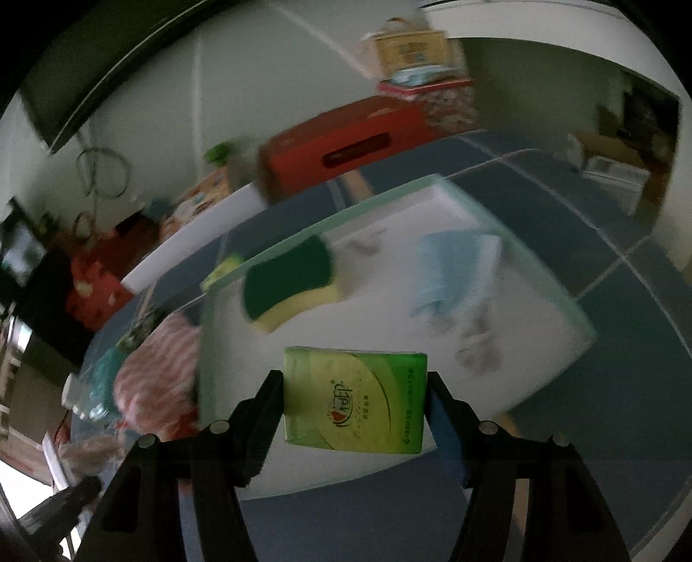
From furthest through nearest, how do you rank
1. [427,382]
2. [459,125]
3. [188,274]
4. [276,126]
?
[276,126] → [459,125] → [188,274] → [427,382]

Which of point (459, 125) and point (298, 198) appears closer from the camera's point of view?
point (298, 198)

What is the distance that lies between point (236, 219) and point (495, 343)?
467 millimetres

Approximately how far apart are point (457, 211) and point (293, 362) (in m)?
0.226

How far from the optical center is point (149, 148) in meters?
0.491

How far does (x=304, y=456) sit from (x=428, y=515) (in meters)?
0.097

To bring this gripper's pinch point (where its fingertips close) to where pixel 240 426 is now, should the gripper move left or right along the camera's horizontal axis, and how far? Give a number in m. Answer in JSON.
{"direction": "left", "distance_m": 0.037}

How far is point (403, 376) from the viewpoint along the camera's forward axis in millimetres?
102

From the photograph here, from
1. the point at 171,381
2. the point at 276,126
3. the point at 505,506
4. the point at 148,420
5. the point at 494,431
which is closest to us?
the point at 505,506

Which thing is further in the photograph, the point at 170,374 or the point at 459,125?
the point at 459,125

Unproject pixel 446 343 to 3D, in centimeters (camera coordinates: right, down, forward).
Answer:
(7.0, 2.8, 18.3)

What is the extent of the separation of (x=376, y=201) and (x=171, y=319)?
0.930ft

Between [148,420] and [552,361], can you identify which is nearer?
[552,361]

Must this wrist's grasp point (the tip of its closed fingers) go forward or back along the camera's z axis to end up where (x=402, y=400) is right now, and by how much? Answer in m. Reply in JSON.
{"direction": "back", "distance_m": 0.030}

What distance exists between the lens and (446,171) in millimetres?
303

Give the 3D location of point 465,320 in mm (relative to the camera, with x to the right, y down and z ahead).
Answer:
(78, 11, 168)

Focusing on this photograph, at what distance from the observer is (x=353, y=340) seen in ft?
0.688

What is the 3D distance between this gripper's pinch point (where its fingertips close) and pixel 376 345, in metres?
0.074

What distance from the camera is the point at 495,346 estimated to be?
168 mm

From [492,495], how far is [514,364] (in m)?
0.135

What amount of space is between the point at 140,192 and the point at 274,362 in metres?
0.771

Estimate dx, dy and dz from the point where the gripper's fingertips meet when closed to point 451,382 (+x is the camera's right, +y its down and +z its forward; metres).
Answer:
(0.068, 0.016, 0.037)

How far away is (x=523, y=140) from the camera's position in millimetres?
300

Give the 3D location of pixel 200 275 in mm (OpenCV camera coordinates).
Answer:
(-232, -46, 364)

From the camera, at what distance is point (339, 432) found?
0.099 metres

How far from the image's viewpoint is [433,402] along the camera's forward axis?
0.315 ft

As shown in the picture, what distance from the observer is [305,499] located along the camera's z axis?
0.151 meters
